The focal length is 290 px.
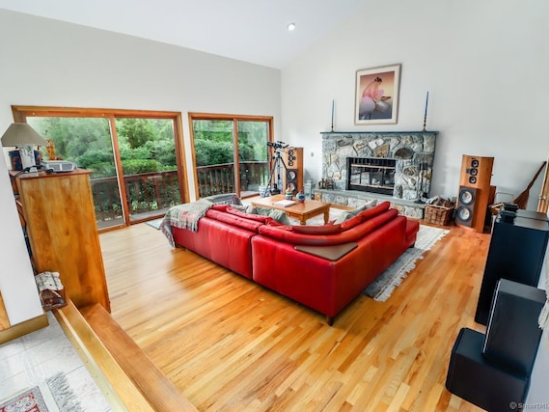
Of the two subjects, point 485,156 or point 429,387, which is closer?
point 429,387

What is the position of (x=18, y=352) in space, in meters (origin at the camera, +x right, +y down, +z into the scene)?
(-1.32, 0.76, 1.55)

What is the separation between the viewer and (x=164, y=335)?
236 centimetres

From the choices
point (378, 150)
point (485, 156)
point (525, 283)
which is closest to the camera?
point (525, 283)

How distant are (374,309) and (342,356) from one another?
0.68 m

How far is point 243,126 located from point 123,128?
8.65 ft

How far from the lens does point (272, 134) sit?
735cm

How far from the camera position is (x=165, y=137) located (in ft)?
18.1

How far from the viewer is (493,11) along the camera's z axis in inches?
165

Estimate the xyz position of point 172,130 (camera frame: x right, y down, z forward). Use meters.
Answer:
(-1.94, -1.43, 5.57)

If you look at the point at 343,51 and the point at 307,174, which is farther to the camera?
the point at 307,174

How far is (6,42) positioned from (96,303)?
12.3 ft

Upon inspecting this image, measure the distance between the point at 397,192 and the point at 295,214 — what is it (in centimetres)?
259

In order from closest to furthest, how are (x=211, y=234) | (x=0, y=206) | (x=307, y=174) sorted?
1. (x=0, y=206)
2. (x=211, y=234)
3. (x=307, y=174)

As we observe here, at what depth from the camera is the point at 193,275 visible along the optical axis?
3303 millimetres

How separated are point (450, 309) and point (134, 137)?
5.23 metres

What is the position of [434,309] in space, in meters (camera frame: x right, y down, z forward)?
(1.45, 0.93, 2.54)

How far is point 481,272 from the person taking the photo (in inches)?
123

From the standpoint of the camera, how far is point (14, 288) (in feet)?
5.33

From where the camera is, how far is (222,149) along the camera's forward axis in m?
6.47

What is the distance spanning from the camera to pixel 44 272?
1.86 m

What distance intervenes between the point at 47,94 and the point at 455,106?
6225mm

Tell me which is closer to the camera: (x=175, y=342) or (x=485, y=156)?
(x=175, y=342)
